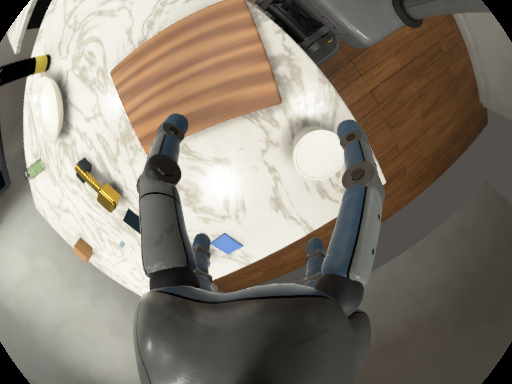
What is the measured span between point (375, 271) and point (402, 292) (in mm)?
658

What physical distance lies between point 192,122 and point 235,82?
0.416ft

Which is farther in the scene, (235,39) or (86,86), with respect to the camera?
(86,86)

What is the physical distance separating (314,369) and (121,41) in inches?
22.43

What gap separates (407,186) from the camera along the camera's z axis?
1450 millimetres

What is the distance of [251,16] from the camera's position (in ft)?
0.728

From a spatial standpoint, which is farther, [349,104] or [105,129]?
[349,104]

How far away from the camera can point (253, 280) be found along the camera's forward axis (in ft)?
8.327

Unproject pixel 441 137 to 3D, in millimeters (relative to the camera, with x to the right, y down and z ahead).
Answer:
(1947, -572, 1078)

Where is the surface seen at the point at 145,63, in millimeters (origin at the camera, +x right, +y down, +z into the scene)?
(-244, -283, 268)

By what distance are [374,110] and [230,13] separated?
1349 mm

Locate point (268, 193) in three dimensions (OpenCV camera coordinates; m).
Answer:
(0.033, 0.004, 0.471)

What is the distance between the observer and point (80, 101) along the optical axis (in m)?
0.309

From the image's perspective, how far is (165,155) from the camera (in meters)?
0.065

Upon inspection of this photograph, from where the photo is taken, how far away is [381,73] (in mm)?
909

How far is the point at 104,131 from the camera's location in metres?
0.374

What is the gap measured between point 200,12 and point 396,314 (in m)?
3.356

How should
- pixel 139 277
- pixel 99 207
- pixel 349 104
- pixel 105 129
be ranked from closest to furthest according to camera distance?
pixel 105 129 → pixel 99 207 → pixel 139 277 → pixel 349 104

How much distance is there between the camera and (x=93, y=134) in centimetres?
37.6

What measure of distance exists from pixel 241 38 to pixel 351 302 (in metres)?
0.388

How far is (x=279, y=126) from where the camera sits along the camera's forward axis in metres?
0.369

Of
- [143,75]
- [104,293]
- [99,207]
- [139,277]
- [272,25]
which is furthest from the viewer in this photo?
[104,293]

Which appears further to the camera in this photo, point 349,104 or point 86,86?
point 349,104
